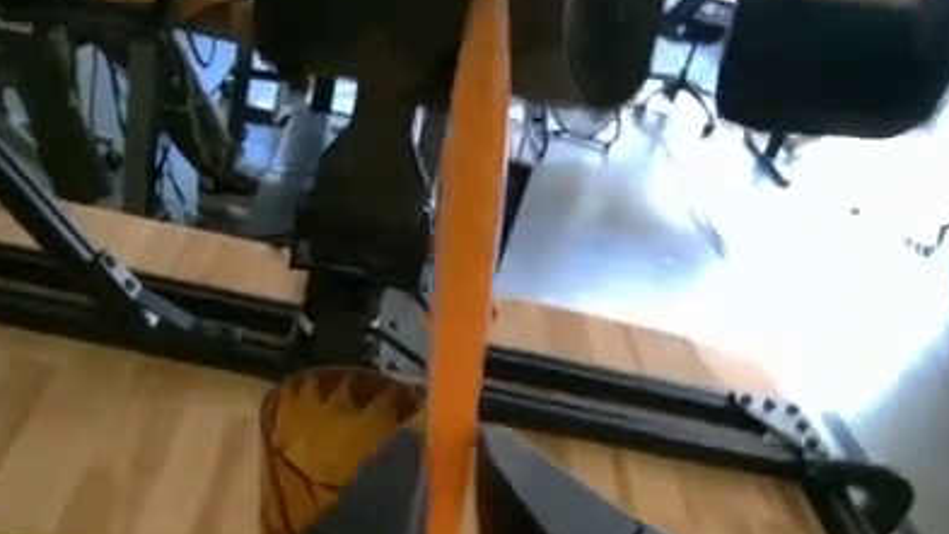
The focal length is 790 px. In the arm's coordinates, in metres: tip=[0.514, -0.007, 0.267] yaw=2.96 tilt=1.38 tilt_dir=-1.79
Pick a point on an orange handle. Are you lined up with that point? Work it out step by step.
Orange handle: pixel (452, 404)
Spot straight below the gripper: (468, 469)
Offset right in the picture ~ -0.004 m
Offset up in the picture ~ 0.004 m
Picture right, in the arm's axes = (cos(yaw), sin(yaw)) = (cos(2.96), sin(2.96)) = (-0.984, 0.181)
Picture up, in the arm's axes = (-sin(yaw), cos(yaw)) = (-0.181, -0.984)
Move = offset right * picture right + offset up * picture up = -0.004 * (-0.984, 0.181) + 0.004 * (-0.181, -0.984) = (0.003, -0.005) m
Goal = tip + move = (0.514, -0.007) + (0.003, -0.005) = (0.517, -0.012) m
Distance to move = sqrt(0.003**2 + (-0.005)**2) = 0.006 m
Lined up (within 0.02 m)? 0.006 < 0.02, so yes
